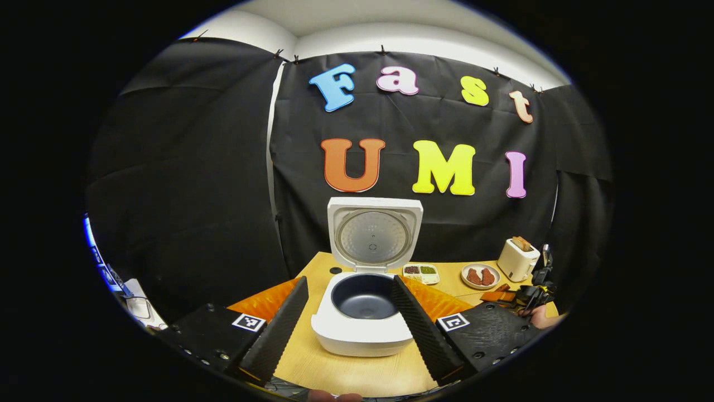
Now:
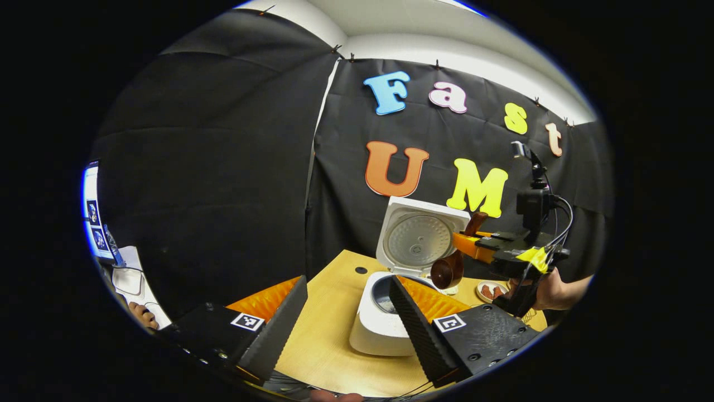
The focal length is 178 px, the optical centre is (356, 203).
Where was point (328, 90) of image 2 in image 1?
[275, 97]
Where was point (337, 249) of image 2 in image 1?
[313, 251]
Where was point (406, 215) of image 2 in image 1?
[349, 214]
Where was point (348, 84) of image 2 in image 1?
[294, 87]
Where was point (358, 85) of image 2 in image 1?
[305, 86]
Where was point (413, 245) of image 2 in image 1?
[367, 243]
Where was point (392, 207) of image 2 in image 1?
[332, 209]
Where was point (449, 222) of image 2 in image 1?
[398, 214]
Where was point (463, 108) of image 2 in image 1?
[414, 89]
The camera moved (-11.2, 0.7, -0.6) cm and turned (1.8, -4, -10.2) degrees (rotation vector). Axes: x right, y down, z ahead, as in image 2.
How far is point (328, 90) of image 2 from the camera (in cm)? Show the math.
Same point in image 1: (275, 97)
Lens distortion: too large to triangulate
Depth: about 79.6 cm
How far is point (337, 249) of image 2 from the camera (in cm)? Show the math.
Same point in image 1: (313, 251)
Lens distortion: too large to triangulate
Depth: about 94.0 cm
